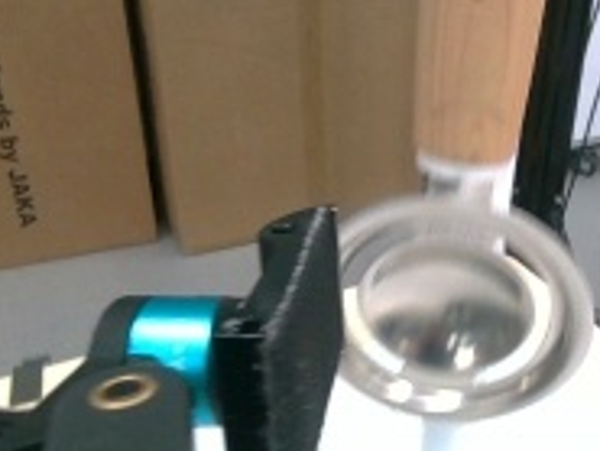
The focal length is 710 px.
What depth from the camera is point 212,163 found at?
193.3 cm

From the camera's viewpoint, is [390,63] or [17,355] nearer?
[17,355]

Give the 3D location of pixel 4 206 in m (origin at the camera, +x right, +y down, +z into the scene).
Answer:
(-0.715, -0.048, 1.909)

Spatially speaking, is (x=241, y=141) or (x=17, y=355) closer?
(x=17, y=355)

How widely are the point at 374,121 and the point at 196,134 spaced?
19.98 inches

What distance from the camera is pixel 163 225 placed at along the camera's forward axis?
83.46 inches

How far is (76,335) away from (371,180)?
0.91m

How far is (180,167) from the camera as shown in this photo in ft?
6.26

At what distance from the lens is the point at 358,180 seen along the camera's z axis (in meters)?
2.11

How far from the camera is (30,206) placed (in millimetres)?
1930

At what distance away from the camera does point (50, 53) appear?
5.873 ft

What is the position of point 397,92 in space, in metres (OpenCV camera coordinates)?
(0.286, -0.385, 2.031)

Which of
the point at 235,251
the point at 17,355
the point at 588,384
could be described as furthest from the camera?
the point at 235,251

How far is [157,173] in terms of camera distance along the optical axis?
2064mm

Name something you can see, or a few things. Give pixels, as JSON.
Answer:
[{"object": "wooden-handled ring", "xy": [458, 316]}]

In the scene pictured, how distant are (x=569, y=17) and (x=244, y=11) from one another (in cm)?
86.7

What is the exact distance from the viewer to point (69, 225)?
78.16 inches

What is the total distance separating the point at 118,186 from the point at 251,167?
34.8 cm
